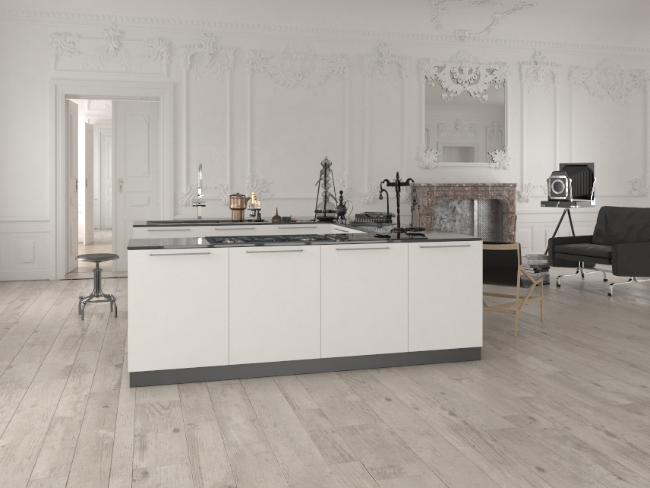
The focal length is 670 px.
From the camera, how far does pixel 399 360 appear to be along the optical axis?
4.79 m

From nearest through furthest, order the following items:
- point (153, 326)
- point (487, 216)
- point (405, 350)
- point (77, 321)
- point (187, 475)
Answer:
1. point (187, 475)
2. point (153, 326)
3. point (405, 350)
4. point (77, 321)
5. point (487, 216)

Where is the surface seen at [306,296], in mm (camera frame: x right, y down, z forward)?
(-125, 345, 4555)

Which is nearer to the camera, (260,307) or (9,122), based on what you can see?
(260,307)

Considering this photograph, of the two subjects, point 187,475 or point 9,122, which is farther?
point 9,122

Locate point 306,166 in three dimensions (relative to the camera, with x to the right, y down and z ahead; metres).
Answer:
(-0.27, -1.11, 9.55)

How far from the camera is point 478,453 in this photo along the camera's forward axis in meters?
3.32

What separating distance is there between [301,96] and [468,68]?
2.67 m

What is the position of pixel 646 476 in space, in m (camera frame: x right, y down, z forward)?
(1.42, 1.02, 3.07)

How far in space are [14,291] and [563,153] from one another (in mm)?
8128

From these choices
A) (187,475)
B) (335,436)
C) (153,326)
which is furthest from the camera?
(153,326)

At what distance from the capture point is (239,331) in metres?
4.46

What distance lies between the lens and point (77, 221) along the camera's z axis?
32.5 feet

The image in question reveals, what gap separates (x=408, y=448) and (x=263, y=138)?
21.6 ft

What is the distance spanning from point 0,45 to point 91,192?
5419 millimetres

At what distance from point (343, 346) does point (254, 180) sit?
5.07 m

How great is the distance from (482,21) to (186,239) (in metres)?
7.02

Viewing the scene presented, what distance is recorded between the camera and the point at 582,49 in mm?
10519

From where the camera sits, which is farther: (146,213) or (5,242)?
(146,213)

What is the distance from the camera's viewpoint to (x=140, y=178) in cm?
952

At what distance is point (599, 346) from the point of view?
5353mm

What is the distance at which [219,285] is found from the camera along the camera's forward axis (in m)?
4.40

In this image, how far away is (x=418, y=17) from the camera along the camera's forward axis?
9638 mm
